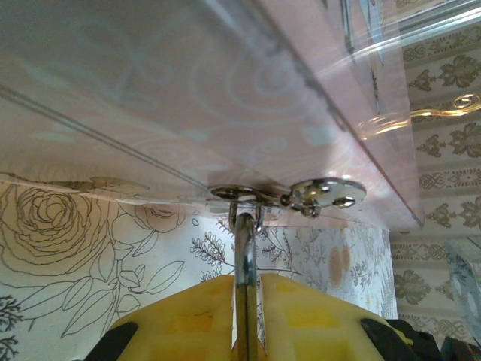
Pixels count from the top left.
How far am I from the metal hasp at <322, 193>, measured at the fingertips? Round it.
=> 0.05 m
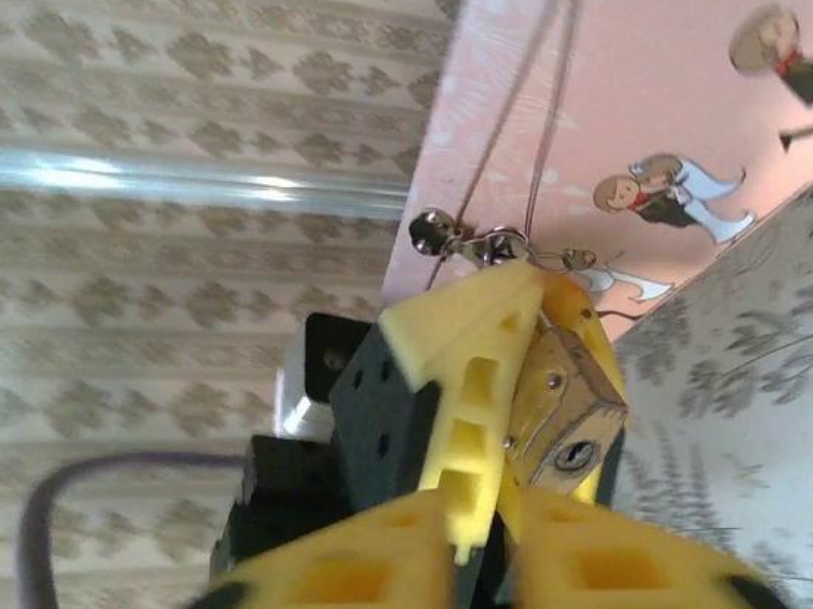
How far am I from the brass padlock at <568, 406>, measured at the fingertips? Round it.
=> 0.03 m
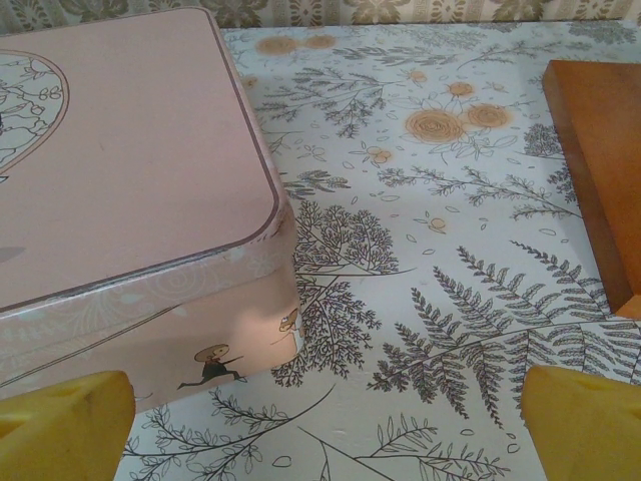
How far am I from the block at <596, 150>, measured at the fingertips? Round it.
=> 0.23 m
